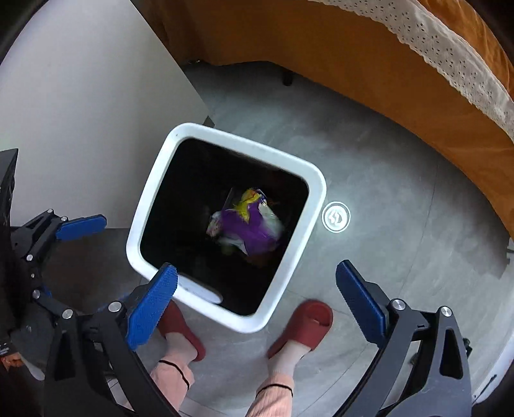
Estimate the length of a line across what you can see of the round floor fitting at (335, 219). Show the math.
Physical size ≈ 8.0 cm
Edge pixels: (335, 201), (335, 233)
Size in the image = 233 − 201 = 32 px
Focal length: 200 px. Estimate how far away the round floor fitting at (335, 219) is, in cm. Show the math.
Depth = focal length × physical size ÷ size in the image = 200 × 8.0 ÷ 32 = 50.0 cm
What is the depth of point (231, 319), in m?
0.203
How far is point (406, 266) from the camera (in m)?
0.431
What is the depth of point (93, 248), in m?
0.580
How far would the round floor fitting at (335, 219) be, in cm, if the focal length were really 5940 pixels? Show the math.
Depth = focal length × physical size ÷ size in the image = 5940 × 8.0 ÷ 32 = 1485.0 cm
